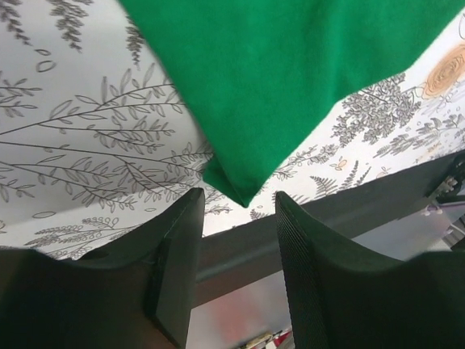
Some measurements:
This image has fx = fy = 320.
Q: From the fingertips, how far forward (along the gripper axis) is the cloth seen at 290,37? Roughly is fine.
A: 3 cm
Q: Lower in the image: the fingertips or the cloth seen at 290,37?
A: The fingertips
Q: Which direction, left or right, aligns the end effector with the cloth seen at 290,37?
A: Right
